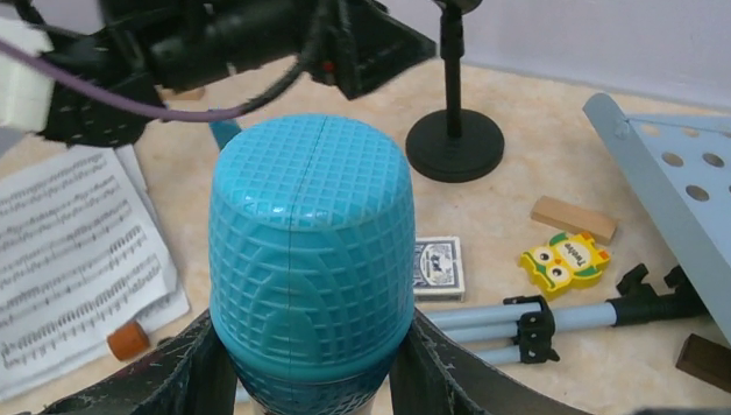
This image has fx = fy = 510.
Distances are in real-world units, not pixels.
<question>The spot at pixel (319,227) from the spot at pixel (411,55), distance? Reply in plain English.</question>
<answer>The distance separating the spot at pixel (319,227) and the spot at pixel (411,55) is roughly 13.3 inches.</answer>
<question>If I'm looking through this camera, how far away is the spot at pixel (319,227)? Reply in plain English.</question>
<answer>The distance from the camera to the spot at pixel (319,227) is 3.1 inches.</answer>
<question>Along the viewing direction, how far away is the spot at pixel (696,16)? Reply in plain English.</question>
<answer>The photo places the spot at pixel (696,16) at a depth of 22.9 inches.</answer>
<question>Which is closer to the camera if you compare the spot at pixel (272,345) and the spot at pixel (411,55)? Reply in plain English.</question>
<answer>Between the spot at pixel (272,345) and the spot at pixel (411,55), the one that comes first in depth is the spot at pixel (272,345).</answer>
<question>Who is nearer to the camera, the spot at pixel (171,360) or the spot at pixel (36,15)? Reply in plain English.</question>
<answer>Between the spot at pixel (36,15) and the spot at pixel (171,360), the nearer to the camera turns out to be the spot at pixel (171,360).</answer>
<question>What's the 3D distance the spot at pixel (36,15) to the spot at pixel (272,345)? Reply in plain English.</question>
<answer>From the spot at pixel (36,15) to the spot at pixel (272,345) it is 25.4 inches.</answer>
